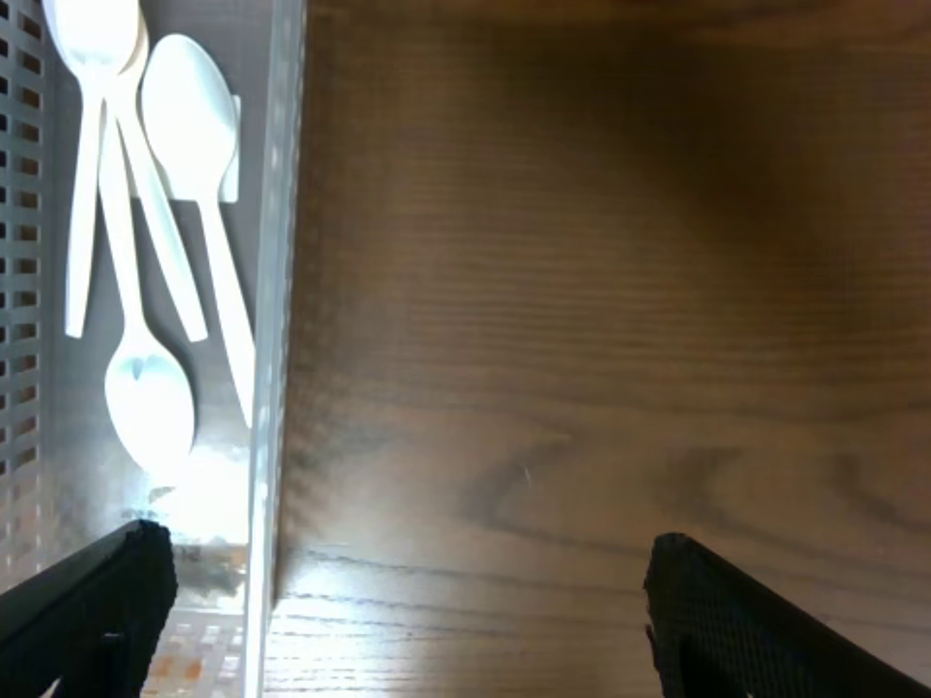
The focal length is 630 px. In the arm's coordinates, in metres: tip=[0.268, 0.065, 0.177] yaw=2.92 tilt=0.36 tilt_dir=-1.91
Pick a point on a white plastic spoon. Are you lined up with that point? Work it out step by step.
White plastic spoon: pixel (150, 404)
Spot straight below the gripper: (390, 392)
Offset right in the image ≈ -0.105 m
Offset up in the image ≈ -0.004 m
Image right, in the arm's axes = (cos(yaw), sin(yaw)) = (cos(2.92), sin(2.92)) = (-0.976, 0.220)
Image up, in the arm's axes = (-sin(yaw), cos(yaw)) = (-0.220, -0.976)
Move = offset right × image right + offset up × image up = -0.105 × (-0.976, 0.220) + (-0.004) × (-0.220, -0.976) = (0.103, -0.019) m
Target = tip + move = (0.268, 0.065) + (0.103, -0.019) = (0.371, 0.046) m
Length of the move = √(0.103² + (-0.019)²) = 0.105 m
Lined up (within 0.02 m)? 0.105 ≥ 0.02, so no
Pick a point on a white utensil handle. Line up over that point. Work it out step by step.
White utensil handle: pixel (231, 309)
Spot straight below the gripper: (390, 392)
Offset right in the image ≈ -0.069 m
Offset up in the image ≈ 0.037 m
Image right, in the arm's axes = (cos(yaw), sin(yaw)) = (cos(2.92), sin(2.92)) = (-0.976, 0.220)
Image up, in the arm's axes = (-sin(yaw), cos(yaw)) = (-0.220, -0.976)
Move = offset right × image right + offset up × image up = -0.069 × (-0.976, 0.220) + 0.037 × (-0.220, -0.976) = (0.059, -0.051) m
Target = tip + move = (0.268, 0.065) + (0.059, -0.051) = (0.327, 0.014) m
Length of the move = √(0.059² + (-0.051)²) = 0.078 m
Lined up before the move (within 0.02 m)? 0.078 ≥ 0.02, so no
